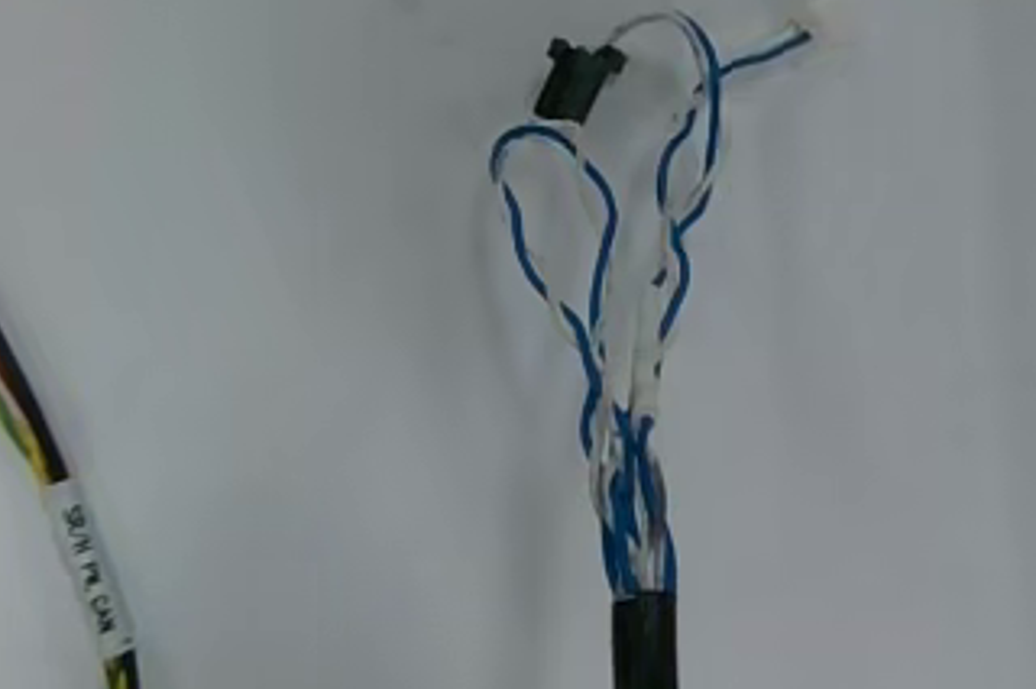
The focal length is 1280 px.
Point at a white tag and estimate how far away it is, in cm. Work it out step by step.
Position in the image: (79, 538)
Edge pixels: (59, 488), (120, 655)
Apparent size = sqrt((120 - 59)^2 + (655 - 488)^2) = 178 px
True size ≈ 2.4 cm
Depth = focal length * true size / apparent size = 1280 * 2.4 / 178 = 17.3 cm
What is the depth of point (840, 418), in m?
0.17
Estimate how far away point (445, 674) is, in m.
0.17
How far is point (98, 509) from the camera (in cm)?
16.6
